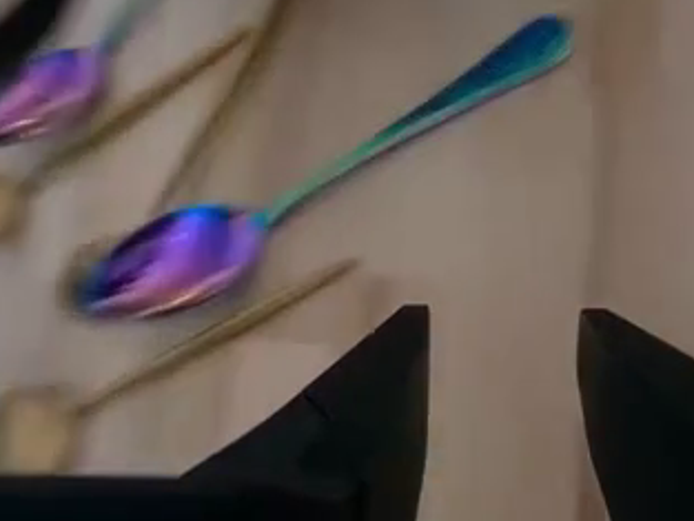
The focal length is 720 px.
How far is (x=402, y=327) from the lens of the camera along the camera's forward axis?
99mm

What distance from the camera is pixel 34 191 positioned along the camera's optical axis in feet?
1.164

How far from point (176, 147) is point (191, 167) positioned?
1.3cm

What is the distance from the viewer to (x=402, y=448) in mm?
80

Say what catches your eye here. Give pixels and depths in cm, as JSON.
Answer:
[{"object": "purple spoon", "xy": [291, 198], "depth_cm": 28.9}]

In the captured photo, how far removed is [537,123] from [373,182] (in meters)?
0.066

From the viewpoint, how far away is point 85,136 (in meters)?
0.347

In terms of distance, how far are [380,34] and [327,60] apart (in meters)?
0.025

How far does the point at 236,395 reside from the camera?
28.6cm

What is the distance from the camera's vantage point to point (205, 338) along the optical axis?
29.7cm

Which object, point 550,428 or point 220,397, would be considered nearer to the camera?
point 550,428

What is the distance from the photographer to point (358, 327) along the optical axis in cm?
26.7

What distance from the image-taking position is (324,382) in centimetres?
8.0

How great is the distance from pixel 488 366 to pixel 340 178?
0.093 m

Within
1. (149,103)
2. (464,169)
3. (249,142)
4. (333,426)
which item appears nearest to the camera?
(333,426)

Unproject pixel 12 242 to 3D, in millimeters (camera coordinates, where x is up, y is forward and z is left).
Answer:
(9, 355, 152)

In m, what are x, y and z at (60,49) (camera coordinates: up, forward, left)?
(0.103, 0.365, 0.137)

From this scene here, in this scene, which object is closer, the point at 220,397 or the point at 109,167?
the point at 220,397
